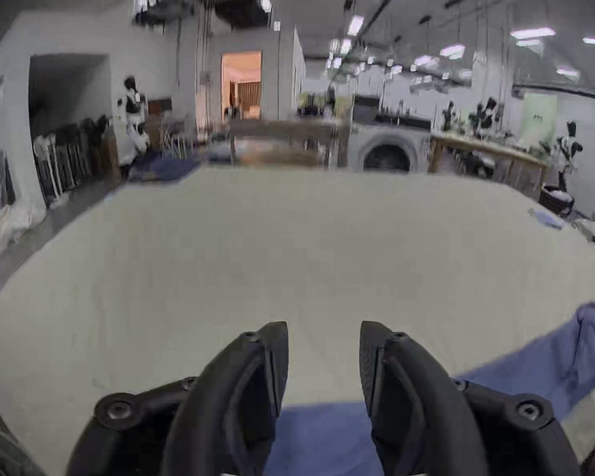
[INFO] point column 253, row 313 → point column 261, row 60 length (cm): 655.9
[INFO] camera range to point column 486, row 200 (cm): 72.2
[INFO] point column 308, row 195 distance from point column 241, row 229 (cm): 27.2
[INFO] camera-to-point column 241, row 229 distance (cm): 51.7
[INFO] Distance (point column 486, row 200, point column 263, row 27) (cm): 656.0
[INFO] point column 253, row 313 camera depth (cm): 31.4
